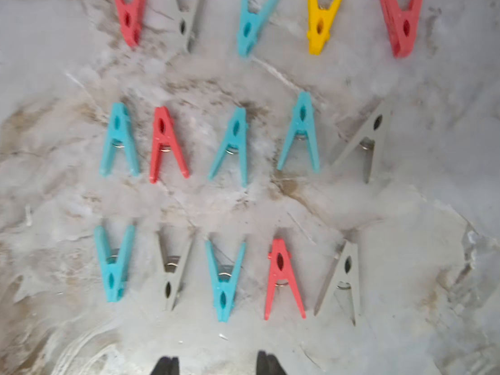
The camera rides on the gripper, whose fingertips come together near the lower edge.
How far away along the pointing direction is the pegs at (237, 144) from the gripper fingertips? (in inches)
Something like 6.2 in.
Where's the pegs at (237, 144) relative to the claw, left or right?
Right.
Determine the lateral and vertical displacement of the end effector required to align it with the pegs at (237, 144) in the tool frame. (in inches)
It's 0.5 in to the right and 0.8 in up.
